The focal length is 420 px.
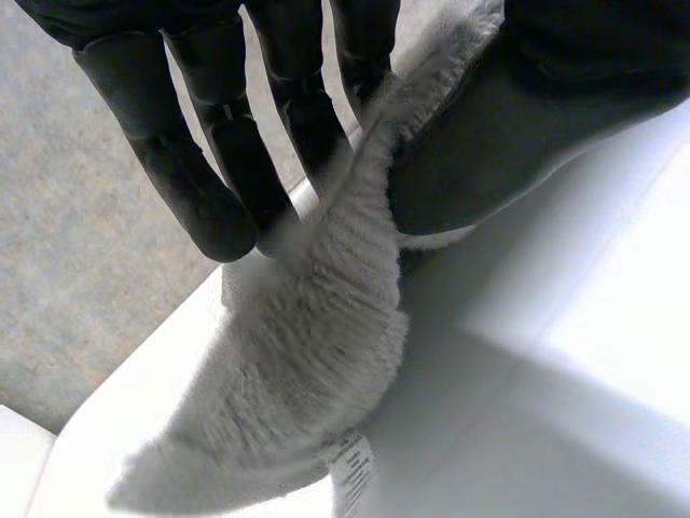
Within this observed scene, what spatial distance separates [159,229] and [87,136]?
0.485 ft

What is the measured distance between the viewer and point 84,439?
0.468 m

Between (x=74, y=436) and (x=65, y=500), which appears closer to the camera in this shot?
(x=65, y=500)

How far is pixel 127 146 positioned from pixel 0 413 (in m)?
0.376

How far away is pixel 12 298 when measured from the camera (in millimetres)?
542

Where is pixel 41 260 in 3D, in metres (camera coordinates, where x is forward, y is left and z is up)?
(0.550, 0.399, 0.003)

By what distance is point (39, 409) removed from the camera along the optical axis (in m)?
0.571

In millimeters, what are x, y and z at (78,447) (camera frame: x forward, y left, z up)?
(467, 299, -206)

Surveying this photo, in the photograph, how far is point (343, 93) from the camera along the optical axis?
685 mm

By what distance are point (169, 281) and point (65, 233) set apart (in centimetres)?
14.6

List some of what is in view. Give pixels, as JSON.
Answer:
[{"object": "small printed label", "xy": [355, 475]}]

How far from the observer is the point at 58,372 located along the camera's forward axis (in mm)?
577

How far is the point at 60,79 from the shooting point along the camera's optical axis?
0.530 metres

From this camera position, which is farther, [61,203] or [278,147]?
[278,147]

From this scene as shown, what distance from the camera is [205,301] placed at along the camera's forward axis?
0.548 metres

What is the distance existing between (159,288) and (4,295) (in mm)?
182

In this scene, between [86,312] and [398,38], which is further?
[398,38]

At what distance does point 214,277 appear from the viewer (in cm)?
61.4
